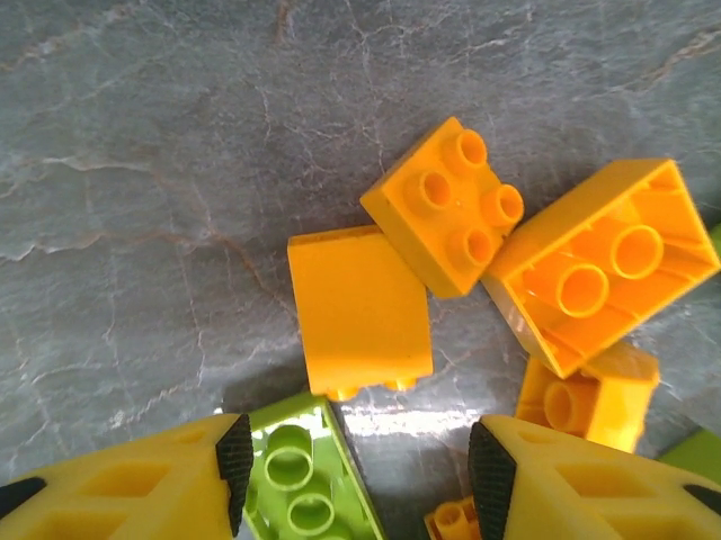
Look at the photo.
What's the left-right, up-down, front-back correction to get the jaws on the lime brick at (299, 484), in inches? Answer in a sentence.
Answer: The fingertips will meet the lime brick at (299, 484) after a gripper-frame move of 0.6 in left, 1.2 in down and 0.5 in forward.
